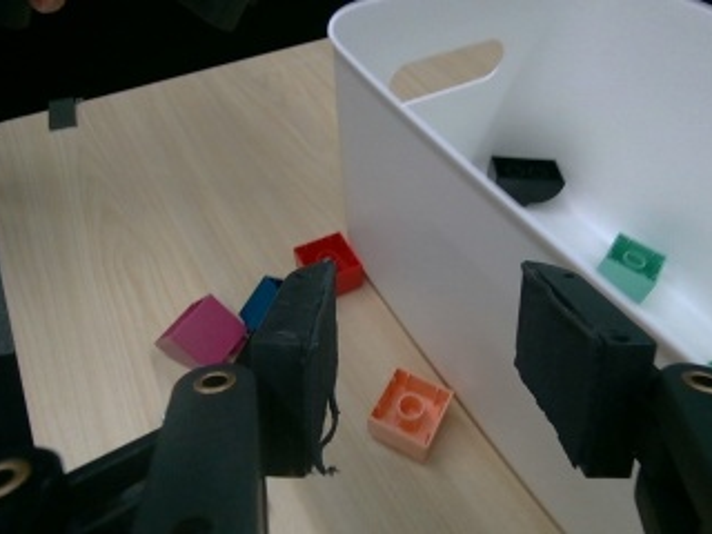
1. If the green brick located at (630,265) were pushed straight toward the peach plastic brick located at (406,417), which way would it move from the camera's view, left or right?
Left
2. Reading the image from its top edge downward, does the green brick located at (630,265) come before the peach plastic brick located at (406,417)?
Yes
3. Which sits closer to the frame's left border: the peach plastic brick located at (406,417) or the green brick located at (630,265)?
The peach plastic brick
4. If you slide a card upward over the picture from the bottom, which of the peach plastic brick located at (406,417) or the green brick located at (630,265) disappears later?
The green brick
